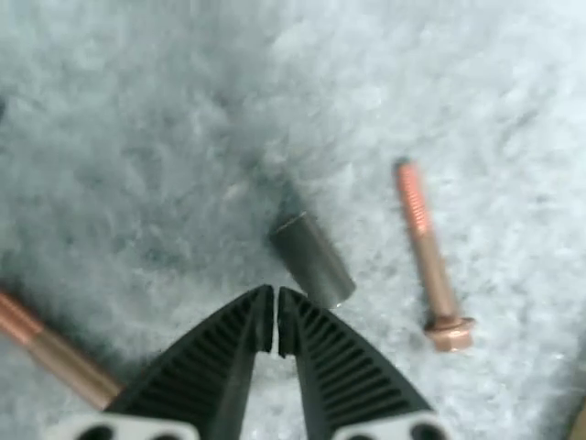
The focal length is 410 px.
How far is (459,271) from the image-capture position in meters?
0.17

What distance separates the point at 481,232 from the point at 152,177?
0.440ft

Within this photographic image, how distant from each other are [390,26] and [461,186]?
74 millimetres

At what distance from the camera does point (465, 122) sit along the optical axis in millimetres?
180

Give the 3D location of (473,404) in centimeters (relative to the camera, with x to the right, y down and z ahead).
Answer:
(6.9, 7.5, 16.8)

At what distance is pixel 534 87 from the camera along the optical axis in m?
0.19

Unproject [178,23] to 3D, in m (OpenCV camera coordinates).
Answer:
(-0.045, -0.070, 0.147)

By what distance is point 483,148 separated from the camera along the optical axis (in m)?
0.18

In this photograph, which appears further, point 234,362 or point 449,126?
point 449,126

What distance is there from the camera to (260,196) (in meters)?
0.15

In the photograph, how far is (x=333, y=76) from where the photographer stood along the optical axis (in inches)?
6.44

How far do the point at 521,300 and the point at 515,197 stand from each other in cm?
4.5

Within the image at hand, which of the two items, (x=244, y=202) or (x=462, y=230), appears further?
(x=462, y=230)

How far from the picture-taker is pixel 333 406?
8.4 cm

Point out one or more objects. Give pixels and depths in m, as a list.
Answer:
- dark sleeve [313, 259]: 0.144 m
- copper bolt [432, 261]: 0.160 m

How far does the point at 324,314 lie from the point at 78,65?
0.11 m

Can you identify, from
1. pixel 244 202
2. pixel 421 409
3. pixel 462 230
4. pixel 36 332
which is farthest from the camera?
pixel 462 230

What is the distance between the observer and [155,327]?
0.448ft
